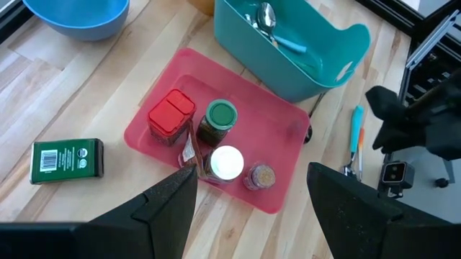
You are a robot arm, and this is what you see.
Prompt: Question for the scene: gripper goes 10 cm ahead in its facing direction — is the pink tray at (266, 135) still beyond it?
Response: yes

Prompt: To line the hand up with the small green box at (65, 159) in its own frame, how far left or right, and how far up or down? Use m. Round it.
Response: The sideways and vertical offset from the gripper's axis to the small green box at (65, 159) is 0.25 m left and 0.09 m down.

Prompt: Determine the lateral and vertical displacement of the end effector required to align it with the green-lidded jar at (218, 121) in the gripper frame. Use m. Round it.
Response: It's 0.03 m left and 0.04 m down in the gripper's frame.

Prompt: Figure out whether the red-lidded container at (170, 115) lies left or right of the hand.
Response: Left, judging by the image.

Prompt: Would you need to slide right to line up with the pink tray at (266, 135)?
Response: yes

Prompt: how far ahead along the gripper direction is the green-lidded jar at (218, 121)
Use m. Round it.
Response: About 0.20 m along the axis.

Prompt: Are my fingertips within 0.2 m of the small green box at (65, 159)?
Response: no

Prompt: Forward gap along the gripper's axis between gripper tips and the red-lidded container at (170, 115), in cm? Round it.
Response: 22 cm along the approach axis.

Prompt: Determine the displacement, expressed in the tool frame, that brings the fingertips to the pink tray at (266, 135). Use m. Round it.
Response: In the end effector's frame, the offset from the fingertips to the pink tray at (266, 135) is 0.05 m right, 0.10 m down and 0.32 m forward.

